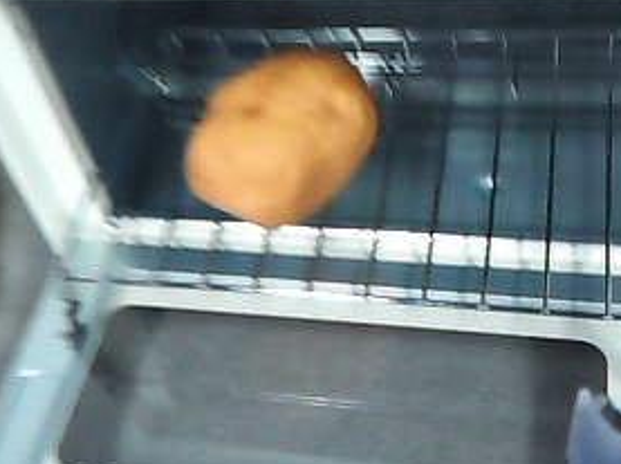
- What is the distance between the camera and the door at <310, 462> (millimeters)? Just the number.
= 447
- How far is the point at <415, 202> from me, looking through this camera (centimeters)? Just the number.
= 49.3
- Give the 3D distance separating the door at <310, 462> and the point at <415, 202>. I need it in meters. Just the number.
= 0.135
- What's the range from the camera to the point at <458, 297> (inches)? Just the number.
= 17.6
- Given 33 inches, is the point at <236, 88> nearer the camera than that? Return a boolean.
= true
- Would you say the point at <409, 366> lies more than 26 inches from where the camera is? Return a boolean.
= false
